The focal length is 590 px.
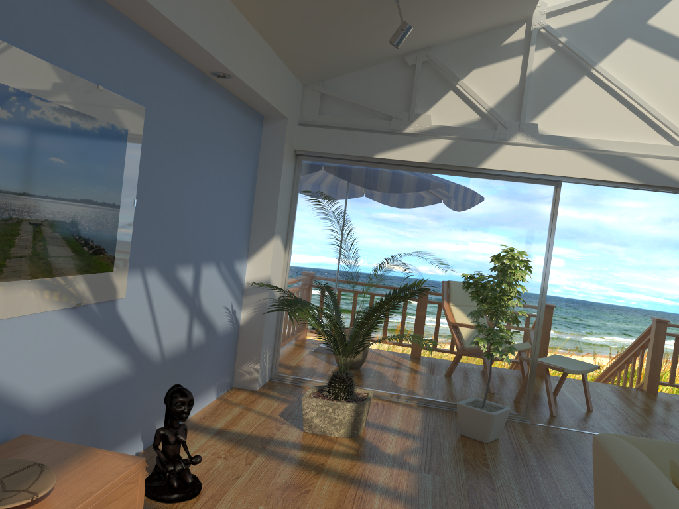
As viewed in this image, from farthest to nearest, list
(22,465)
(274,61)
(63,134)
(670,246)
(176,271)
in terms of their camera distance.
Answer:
(670,246) > (274,61) > (176,271) > (63,134) > (22,465)

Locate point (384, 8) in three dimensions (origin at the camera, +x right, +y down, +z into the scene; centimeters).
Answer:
(30, -161, 385)

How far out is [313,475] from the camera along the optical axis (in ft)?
10.7

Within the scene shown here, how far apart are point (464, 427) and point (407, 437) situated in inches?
18.0

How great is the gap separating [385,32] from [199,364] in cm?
270

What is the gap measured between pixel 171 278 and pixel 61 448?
4.54 feet

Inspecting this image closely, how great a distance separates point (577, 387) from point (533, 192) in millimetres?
2663

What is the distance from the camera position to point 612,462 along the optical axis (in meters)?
2.24

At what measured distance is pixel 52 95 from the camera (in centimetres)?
219

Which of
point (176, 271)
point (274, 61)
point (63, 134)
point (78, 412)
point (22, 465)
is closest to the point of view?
point (22, 465)

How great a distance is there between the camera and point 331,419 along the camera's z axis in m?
3.88

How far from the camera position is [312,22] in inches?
149

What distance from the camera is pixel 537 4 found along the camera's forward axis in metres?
4.66

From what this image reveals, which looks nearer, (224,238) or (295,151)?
(224,238)

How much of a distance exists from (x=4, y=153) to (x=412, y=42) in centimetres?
339

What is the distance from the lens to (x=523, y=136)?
4.70 metres

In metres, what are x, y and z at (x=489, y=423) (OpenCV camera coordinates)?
(1.04, 1.17, 4.09)

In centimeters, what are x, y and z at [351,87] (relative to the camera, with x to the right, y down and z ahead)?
(10, -141, 497)

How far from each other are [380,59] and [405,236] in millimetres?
1467

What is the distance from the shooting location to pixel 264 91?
4.00m

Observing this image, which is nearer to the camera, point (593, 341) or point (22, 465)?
point (22, 465)

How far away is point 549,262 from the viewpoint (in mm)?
4742

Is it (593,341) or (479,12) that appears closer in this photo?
(479,12)
